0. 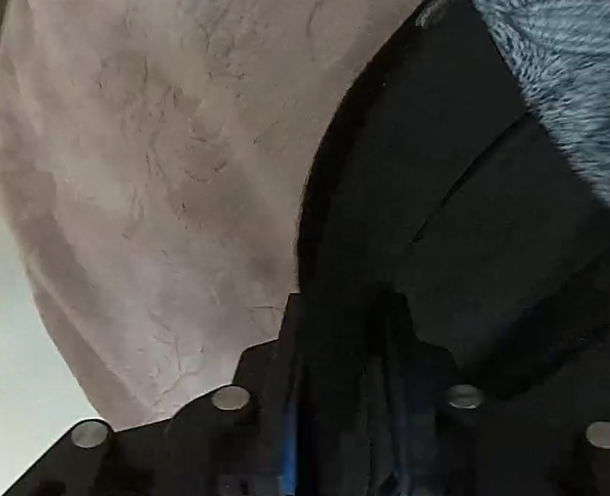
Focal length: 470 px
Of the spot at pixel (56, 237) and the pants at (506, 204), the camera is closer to the pants at (506, 204).
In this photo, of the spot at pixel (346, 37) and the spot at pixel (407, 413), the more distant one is the spot at pixel (346, 37).
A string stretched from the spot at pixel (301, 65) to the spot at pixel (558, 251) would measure 10.6 centimeters.
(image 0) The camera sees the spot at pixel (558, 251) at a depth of 12.5 centimeters.
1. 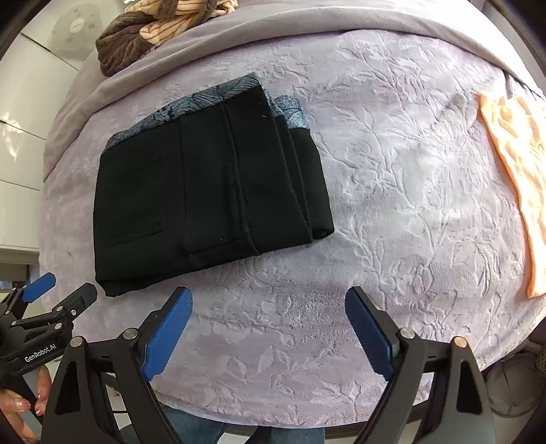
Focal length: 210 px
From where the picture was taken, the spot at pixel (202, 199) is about 18.6 centimeters away.
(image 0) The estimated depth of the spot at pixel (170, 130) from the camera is 19.5 centimeters.
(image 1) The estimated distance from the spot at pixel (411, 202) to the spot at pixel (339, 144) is 10.7 centimeters.
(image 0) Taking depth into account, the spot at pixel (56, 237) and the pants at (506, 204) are 26.1 centimeters apart.
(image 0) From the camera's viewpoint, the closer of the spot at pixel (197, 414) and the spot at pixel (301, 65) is the spot at pixel (197, 414).
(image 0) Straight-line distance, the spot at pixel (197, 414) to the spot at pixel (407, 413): 3.7 centimeters.
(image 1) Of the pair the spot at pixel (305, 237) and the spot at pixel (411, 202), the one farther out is the spot at pixel (411, 202).
